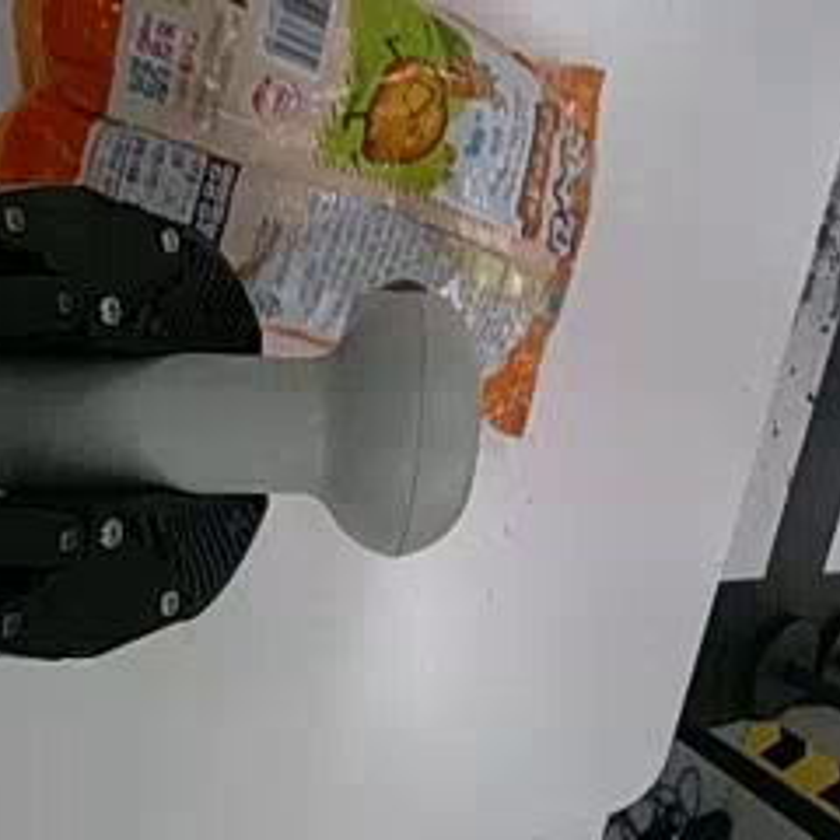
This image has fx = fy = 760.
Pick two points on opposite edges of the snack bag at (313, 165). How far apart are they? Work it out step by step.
Physical size ≈ 20.6 cm
Edge pixels: (23, 64), (575, 256)
Size in pixels = √((575 - 23)² + (256 - 64)²) = 584 px
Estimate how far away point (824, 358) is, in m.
1.989
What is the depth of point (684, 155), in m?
0.431
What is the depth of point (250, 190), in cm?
23.5
